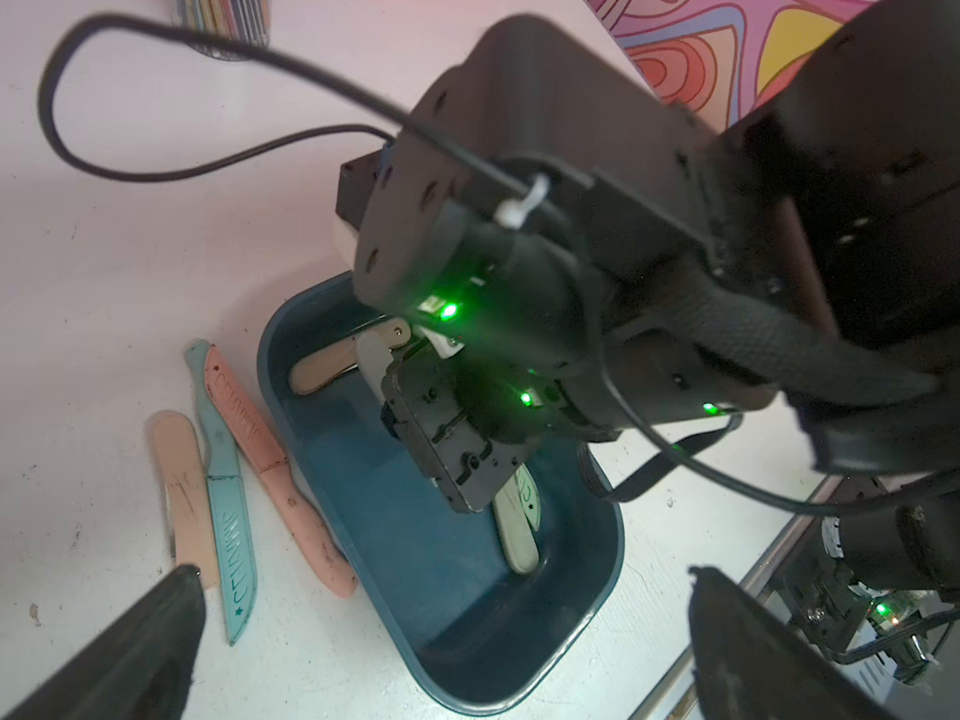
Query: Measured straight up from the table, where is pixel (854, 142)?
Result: 0.29 metres
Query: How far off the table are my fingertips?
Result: 0.23 metres
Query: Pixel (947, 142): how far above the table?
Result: 0.30 metres
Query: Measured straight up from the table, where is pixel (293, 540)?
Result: 0.00 metres
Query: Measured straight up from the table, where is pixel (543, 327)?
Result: 0.25 metres
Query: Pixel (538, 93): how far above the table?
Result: 0.28 metres
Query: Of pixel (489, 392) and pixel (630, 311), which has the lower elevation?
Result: Pixel (489, 392)
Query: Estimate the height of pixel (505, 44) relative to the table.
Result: 0.28 metres
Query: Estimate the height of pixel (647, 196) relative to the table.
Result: 0.28 metres
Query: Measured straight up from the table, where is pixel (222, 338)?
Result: 0.00 metres
